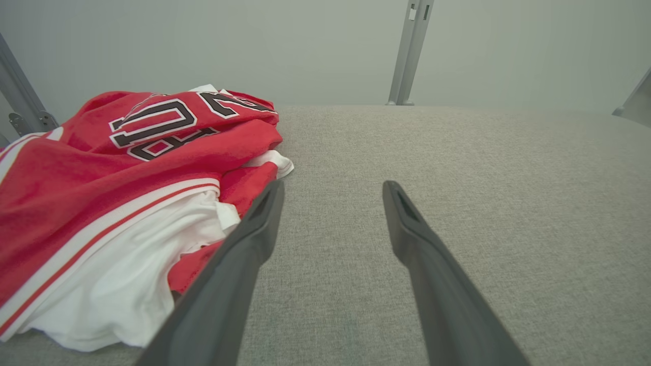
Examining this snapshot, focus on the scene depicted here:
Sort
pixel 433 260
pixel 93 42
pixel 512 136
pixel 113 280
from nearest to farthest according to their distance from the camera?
pixel 433 260
pixel 113 280
pixel 512 136
pixel 93 42

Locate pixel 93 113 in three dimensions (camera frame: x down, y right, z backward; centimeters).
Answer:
(-5.0, -18.4, -18.9)

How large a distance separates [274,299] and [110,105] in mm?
201

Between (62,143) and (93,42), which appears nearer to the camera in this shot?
(62,143)

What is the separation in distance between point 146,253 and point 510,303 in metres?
0.24

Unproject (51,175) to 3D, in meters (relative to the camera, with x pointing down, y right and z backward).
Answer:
(0.000, -0.184, -0.157)

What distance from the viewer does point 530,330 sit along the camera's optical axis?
0.15 meters

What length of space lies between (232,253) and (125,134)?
163 millimetres

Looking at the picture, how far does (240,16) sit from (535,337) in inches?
27.89

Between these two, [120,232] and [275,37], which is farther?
[275,37]

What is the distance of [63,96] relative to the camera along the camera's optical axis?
0.60m

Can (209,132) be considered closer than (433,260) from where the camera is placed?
No

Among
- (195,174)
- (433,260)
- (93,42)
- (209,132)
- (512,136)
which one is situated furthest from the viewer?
(93,42)

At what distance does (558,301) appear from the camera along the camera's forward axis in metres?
0.16

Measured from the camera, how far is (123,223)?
15.7 cm

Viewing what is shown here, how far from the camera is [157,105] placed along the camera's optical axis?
0.613ft

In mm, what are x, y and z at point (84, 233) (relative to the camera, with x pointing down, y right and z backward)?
(37, -153, -150)

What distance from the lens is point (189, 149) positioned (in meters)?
0.19

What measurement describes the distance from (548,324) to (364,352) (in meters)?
0.12

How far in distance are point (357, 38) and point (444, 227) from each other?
0.60 metres

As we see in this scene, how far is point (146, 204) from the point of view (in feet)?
0.55

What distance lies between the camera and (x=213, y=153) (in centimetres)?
19.3

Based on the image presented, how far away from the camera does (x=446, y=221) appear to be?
210mm
